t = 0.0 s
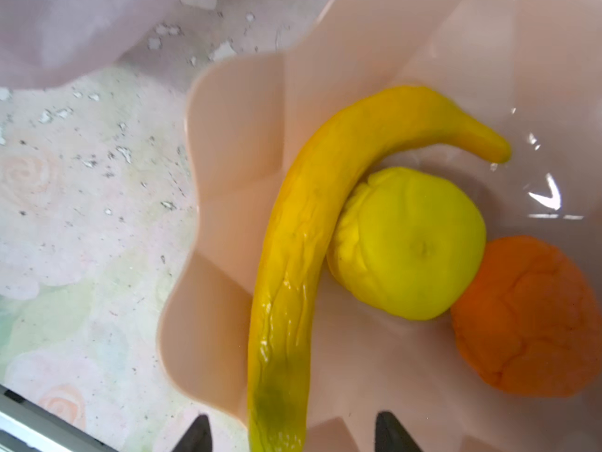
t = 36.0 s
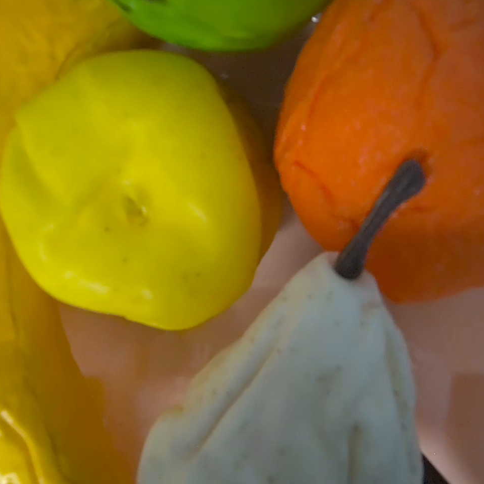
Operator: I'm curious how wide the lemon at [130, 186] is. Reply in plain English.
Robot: It's about 57 mm across.
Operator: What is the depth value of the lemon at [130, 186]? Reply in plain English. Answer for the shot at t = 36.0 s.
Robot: Close to 72 mm.
